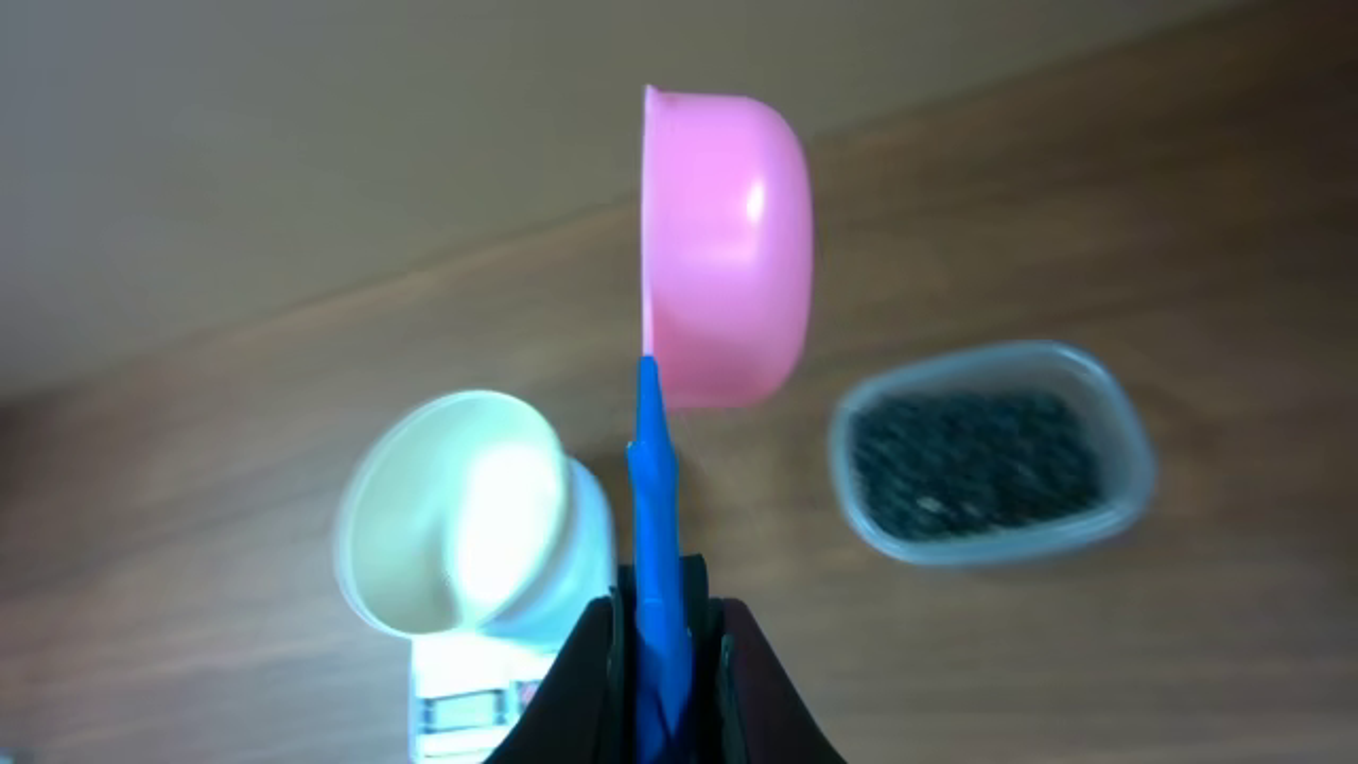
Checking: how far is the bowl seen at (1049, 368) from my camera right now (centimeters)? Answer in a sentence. In this image, the depth of the bowl seen at (1049, 368) is roughly 40.7 cm.
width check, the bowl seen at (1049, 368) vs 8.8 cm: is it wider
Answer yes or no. yes
